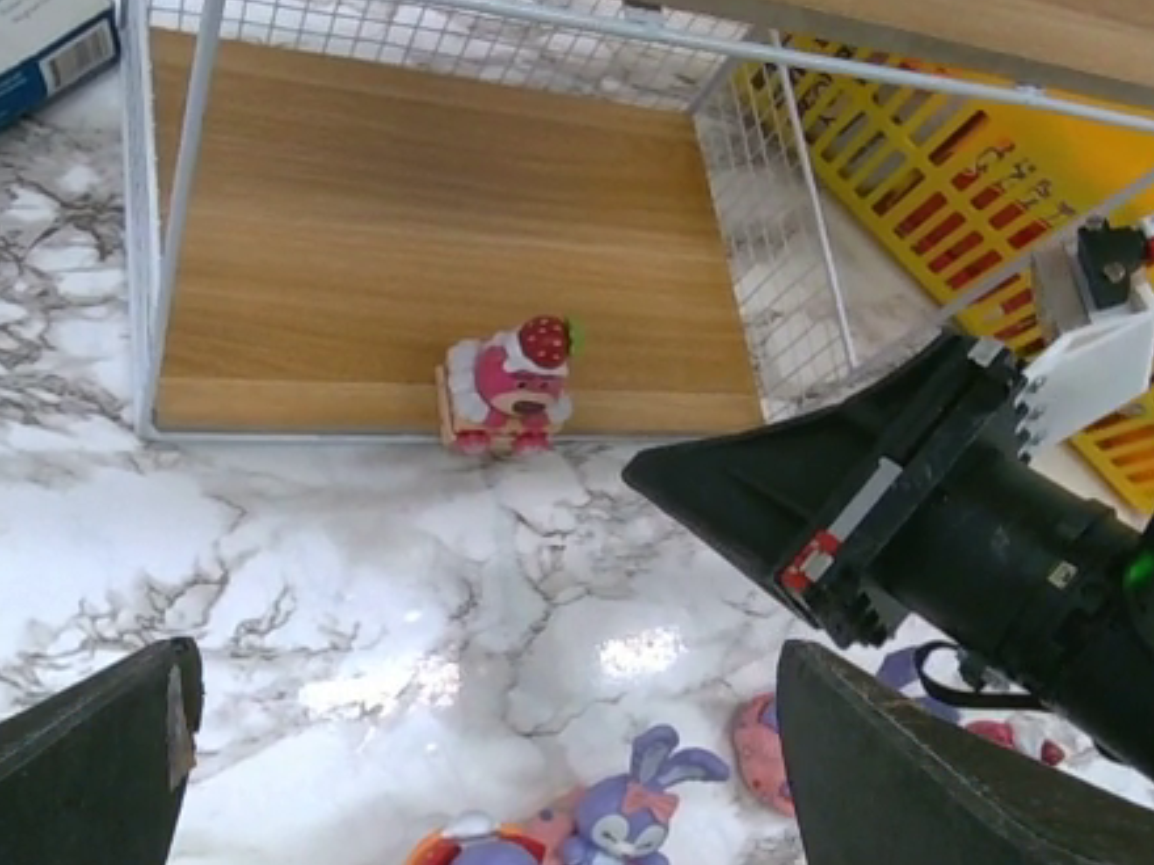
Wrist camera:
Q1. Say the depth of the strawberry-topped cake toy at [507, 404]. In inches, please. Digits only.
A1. 16.2

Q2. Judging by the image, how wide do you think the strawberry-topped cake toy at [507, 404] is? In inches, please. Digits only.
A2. 2.1

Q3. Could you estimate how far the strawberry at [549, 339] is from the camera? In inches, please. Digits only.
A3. 15.5

